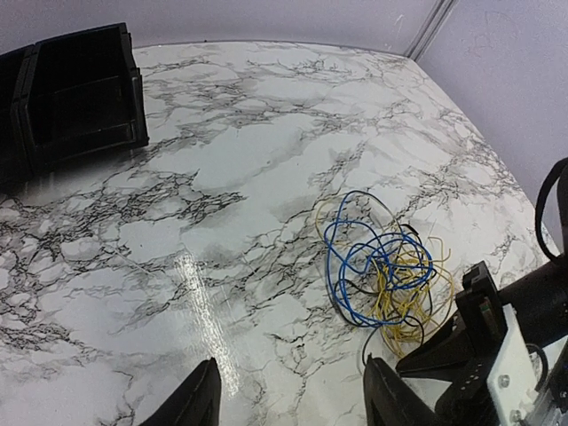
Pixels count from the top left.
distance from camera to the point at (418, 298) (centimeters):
28.6
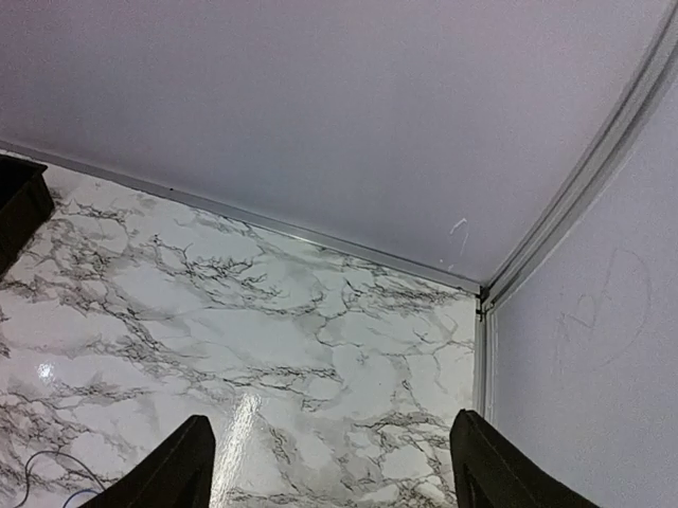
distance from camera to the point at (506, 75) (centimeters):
31.6
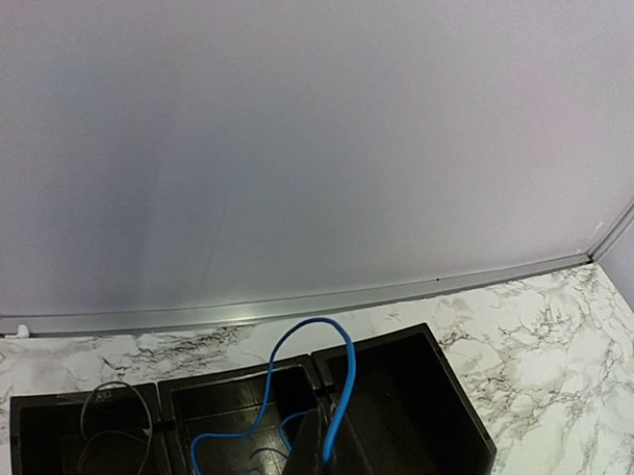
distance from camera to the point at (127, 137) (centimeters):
21.6
